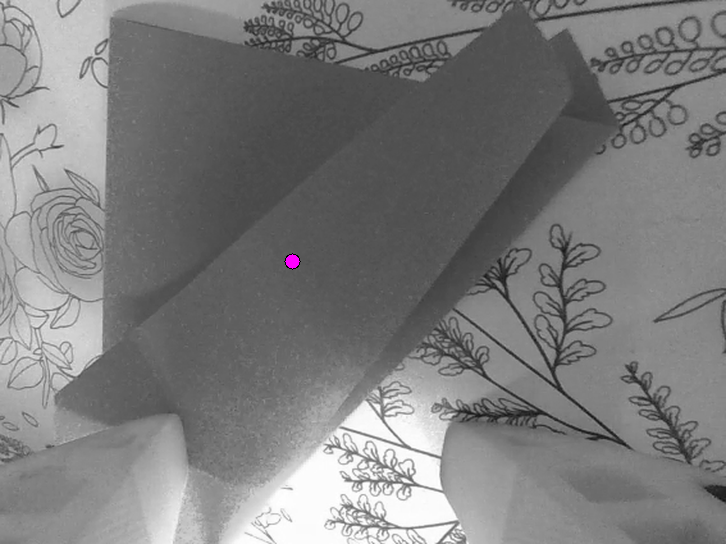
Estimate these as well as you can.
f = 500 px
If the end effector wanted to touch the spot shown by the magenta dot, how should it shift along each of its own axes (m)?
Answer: Left: 0.006m, up: 0.035m, forward: 0.003m.
